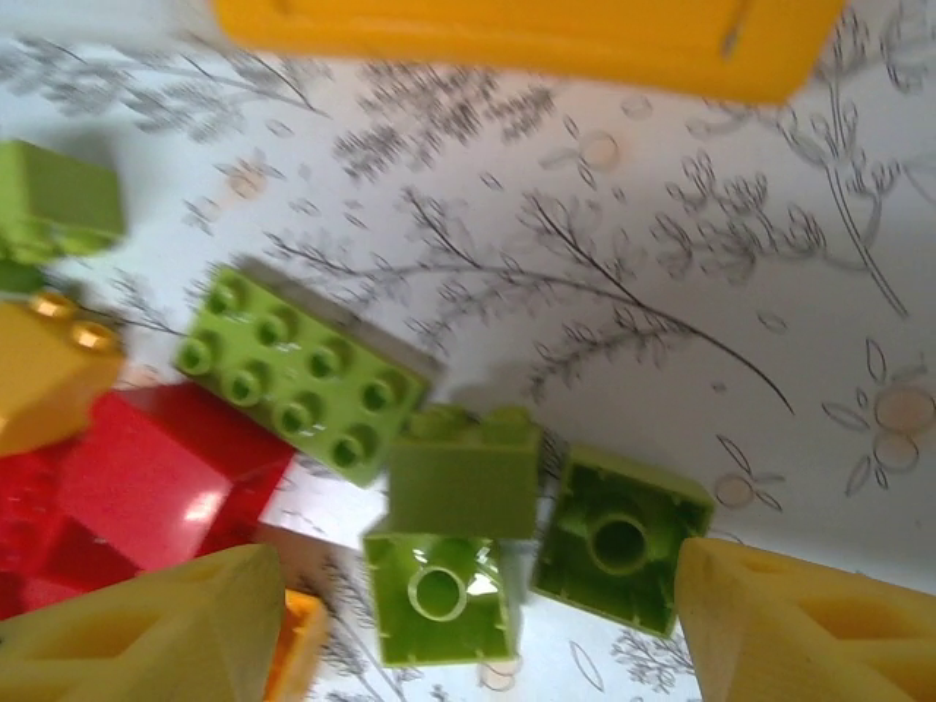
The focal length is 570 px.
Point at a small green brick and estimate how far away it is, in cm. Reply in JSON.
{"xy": [443, 606], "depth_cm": 13.1}
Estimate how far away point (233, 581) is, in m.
0.077
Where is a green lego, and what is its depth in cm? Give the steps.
Location: (462, 474)
Opposite edges: (389, 469), (537, 473)
Span in pixels = √((537 - 389)² + (473 - 469)²) = 148 px
True span ≈ 3.0 cm
Depth = focal length × true span / span in pixels = 570 × 3.0 / 148 = 11.6 cm
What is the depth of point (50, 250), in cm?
15.7
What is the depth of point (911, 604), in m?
0.067
